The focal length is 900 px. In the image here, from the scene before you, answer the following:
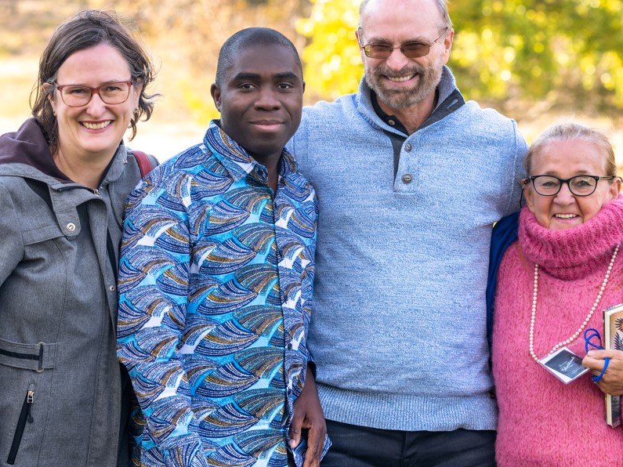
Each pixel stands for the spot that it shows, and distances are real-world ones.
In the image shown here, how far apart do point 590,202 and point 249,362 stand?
131 centimetres

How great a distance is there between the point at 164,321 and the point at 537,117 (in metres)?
19.3

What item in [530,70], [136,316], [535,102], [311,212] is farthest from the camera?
[535,102]

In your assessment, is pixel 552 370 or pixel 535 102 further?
pixel 535 102

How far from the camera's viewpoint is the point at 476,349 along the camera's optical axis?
3.33m

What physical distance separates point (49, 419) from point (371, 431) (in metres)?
1.13

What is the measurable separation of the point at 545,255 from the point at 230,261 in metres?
1.11

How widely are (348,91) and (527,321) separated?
6.56m

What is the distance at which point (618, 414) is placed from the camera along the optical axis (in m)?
3.05

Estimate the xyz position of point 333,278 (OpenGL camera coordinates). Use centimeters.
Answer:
(8, -17, -334)

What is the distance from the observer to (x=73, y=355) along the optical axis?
282 cm

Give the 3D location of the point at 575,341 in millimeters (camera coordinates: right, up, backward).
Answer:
(916, -374, -3106)

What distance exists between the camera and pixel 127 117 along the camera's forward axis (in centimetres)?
302

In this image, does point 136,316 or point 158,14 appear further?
point 158,14

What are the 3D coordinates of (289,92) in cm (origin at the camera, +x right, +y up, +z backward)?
(-7, 47, -299)

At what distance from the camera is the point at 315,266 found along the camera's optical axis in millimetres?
3402

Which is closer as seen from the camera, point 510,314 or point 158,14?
point 510,314

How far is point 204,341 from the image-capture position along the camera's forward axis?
9.47 feet

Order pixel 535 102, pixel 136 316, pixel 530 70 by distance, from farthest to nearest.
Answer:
pixel 535 102, pixel 530 70, pixel 136 316

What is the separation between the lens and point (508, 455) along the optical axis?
3.17m

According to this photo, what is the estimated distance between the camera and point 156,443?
2.74 meters

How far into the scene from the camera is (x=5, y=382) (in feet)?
9.13

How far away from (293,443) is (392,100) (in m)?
1.34
